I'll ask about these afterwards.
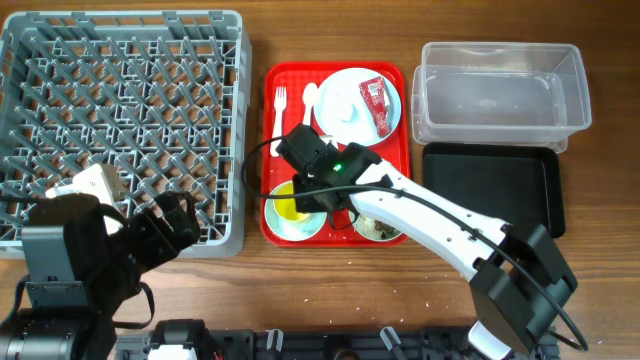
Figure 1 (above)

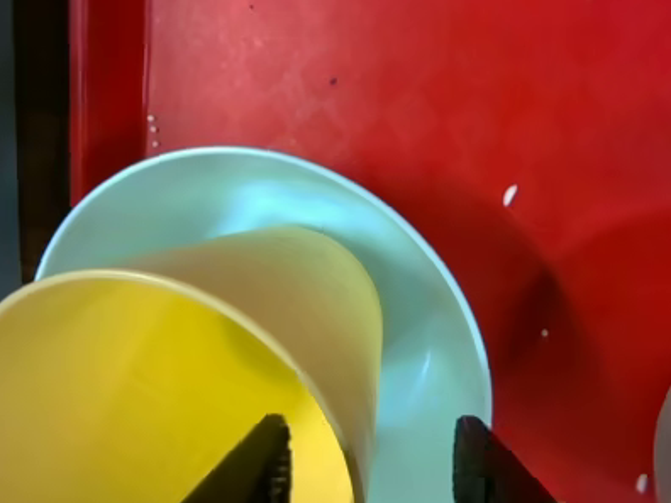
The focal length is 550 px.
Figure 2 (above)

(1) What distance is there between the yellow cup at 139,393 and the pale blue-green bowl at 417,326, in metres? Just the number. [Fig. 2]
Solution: 0.078
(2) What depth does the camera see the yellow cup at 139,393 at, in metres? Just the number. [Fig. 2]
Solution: 0.139
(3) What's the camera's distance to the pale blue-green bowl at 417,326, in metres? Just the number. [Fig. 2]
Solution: 0.164
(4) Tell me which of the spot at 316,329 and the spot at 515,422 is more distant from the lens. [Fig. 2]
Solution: spot at 515,422
